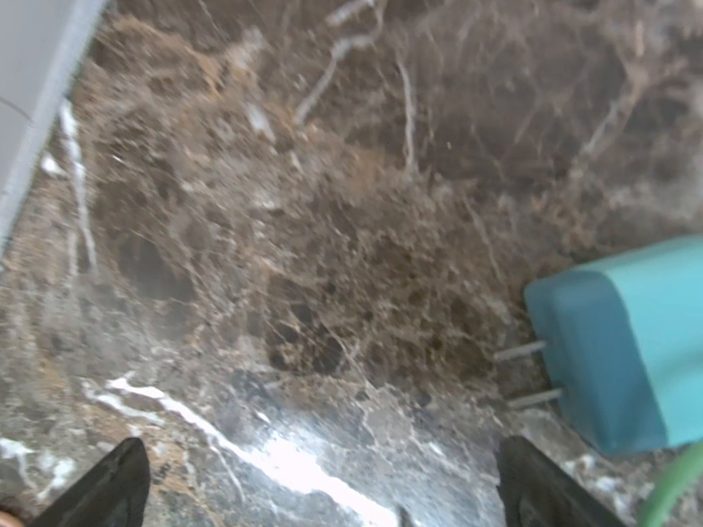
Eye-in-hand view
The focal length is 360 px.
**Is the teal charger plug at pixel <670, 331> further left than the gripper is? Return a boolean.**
False

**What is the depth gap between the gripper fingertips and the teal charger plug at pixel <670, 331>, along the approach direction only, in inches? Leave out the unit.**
0.3

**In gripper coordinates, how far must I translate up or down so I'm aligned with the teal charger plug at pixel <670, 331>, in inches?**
up by 1.3

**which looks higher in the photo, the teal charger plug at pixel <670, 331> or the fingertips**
The teal charger plug at pixel <670, 331>

